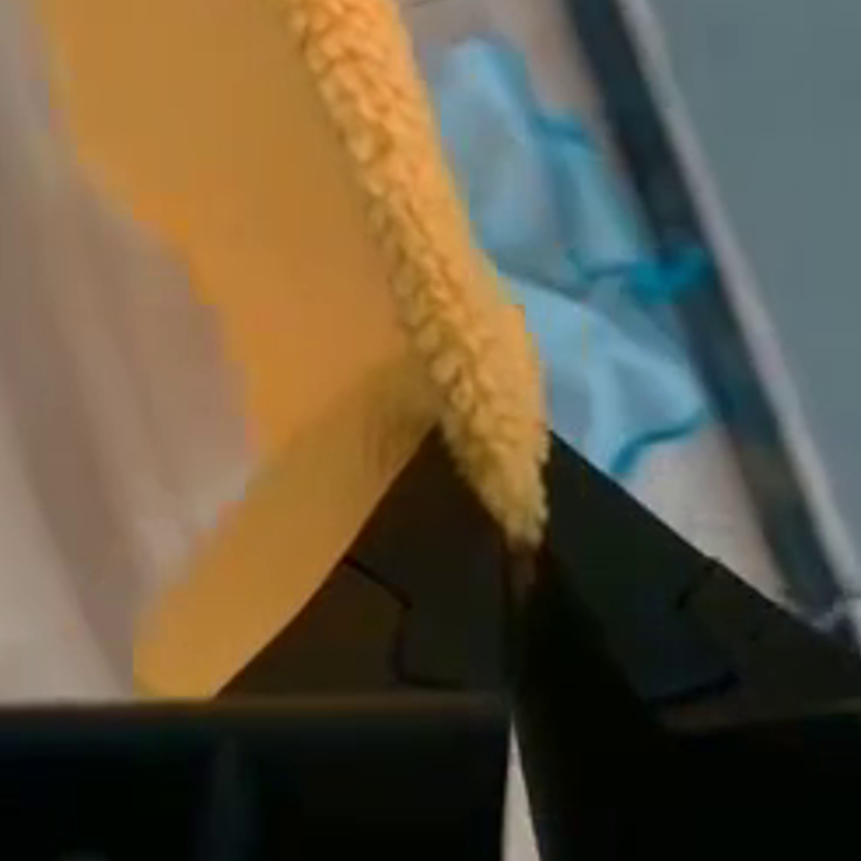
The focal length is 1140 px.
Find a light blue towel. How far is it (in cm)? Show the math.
Pixel: (558, 229)
Endpoints: (514, 50), (666, 438)
Apparent size = sqrt((666 - 514)**2 + (438 - 50)**2) = 417 px
Physical size ~ 16.8 cm
Depth = focal length * physical size / apparent size = 1140 * 16.8 / 417 = 45.9 cm
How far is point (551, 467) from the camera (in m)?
0.093
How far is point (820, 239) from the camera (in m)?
1.545
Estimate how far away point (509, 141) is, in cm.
44.8
